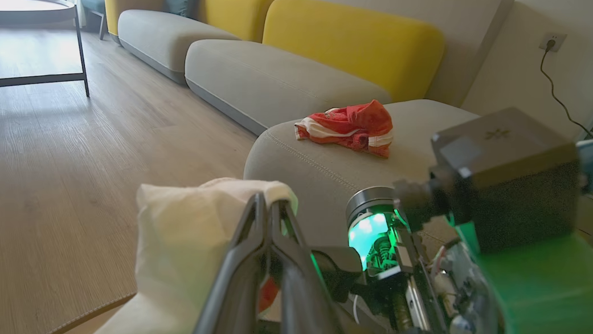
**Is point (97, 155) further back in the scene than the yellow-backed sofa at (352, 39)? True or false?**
False.

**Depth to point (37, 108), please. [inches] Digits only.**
47.3

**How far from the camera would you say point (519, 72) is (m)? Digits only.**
1.523

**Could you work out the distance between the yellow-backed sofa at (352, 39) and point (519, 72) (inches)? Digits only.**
35.5

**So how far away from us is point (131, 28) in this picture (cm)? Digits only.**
209.1

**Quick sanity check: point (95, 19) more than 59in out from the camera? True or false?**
True.

